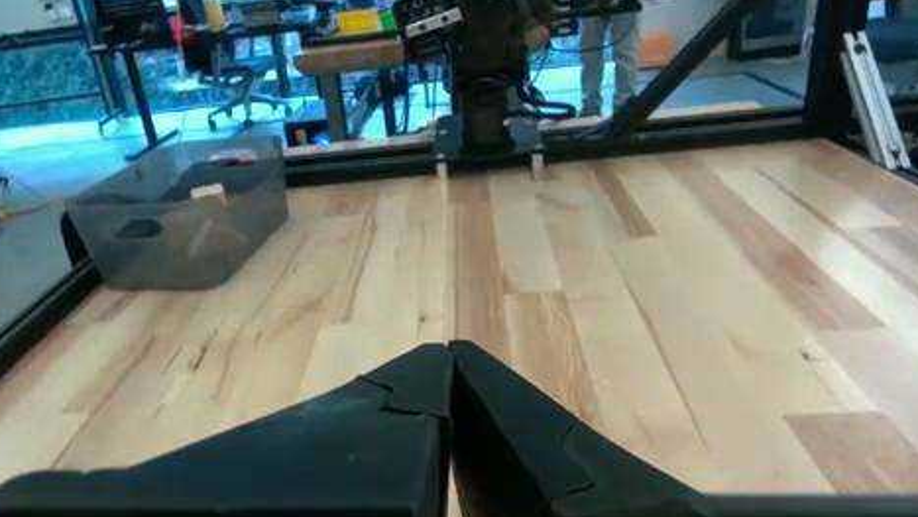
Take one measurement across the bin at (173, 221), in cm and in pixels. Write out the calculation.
True size ≈ 19.8 cm
Opposite edges: (76, 225), (286, 207)
Size in pixels = √((286 − 76)² + (225 − 207)²) = 211 px
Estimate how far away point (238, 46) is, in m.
4.211
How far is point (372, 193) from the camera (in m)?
0.718
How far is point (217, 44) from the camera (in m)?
4.149
